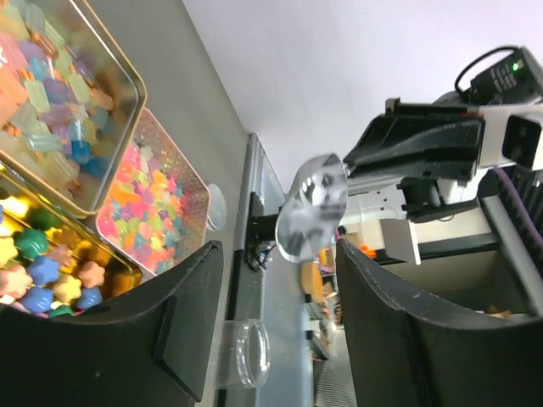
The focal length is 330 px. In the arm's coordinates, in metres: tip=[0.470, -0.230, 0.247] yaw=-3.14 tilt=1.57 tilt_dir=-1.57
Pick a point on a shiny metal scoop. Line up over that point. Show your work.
Shiny metal scoop: pixel (311, 212)
Going straight down, the gripper lands: left of the picture
Error right in the picture ≈ 0.072 m
Error up in the picture ≈ 0.074 m
Picture right, in the arm's axes = (cos(yaw), sin(yaw)) = (cos(-3.14), sin(-3.14)) = (-1.000, -0.002)
Picture up, in the arm's axes = (-sin(yaw), cos(yaw)) = (0.002, -1.000)
Move = error right × picture right + error up × picture up = 0.072 × (-1.000, -0.002) + 0.074 × (0.002, -1.000) = (-0.072, -0.074) m
New position = tip + move = (0.470, -0.230) + (-0.072, -0.074) = (0.398, -0.304) m
Length of the move = √((-0.072)² + (-0.074)²) = 0.103 m
Lined up to begin with (within 0.02 m)? 0.103 ≥ 0.02, so no
